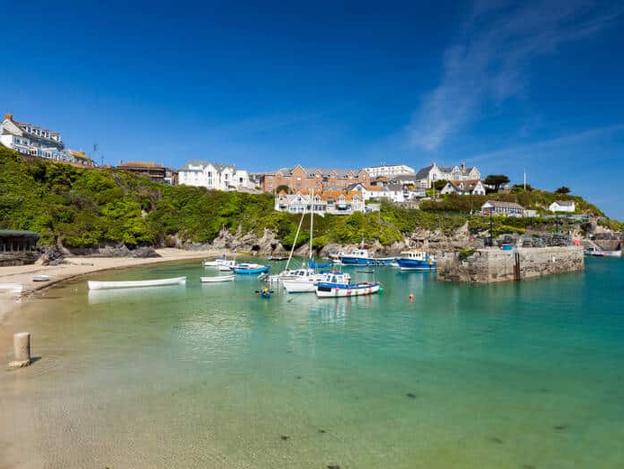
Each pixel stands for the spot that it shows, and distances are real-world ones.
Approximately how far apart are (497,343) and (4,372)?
20.6 m

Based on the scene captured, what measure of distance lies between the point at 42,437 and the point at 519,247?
145ft

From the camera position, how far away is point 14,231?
44.9 m

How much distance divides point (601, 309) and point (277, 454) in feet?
90.7

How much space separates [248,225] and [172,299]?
4697 centimetres

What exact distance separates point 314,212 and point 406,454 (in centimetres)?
7079

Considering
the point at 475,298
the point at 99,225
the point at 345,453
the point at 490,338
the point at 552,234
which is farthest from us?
the point at 552,234

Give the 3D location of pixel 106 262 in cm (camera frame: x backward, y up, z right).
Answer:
(-5346, -379, -2729)

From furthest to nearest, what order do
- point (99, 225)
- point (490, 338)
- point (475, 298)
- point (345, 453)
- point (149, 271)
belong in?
point (99, 225) > point (149, 271) > point (475, 298) > point (490, 338) > point (345, 453)

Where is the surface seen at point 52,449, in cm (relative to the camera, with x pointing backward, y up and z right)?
(-969, -517, -623)

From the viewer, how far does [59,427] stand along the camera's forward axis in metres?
10.8

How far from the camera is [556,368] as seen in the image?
51.5ft

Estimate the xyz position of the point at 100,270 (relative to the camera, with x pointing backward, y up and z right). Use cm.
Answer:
(-4681, -416, -2462)

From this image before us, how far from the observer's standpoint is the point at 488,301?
97.9ft

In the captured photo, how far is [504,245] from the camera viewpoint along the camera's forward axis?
4233 cm

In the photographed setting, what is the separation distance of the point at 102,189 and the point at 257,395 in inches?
2760

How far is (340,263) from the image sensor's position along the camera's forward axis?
54.5 metres

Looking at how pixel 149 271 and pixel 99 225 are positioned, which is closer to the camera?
pixel 149 271

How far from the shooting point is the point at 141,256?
6179 cm

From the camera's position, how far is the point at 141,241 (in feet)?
213

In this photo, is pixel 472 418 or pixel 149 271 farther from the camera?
pixel 149 271

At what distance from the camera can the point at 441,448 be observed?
1000 cm

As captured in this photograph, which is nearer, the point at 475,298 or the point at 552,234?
the point at 475,298
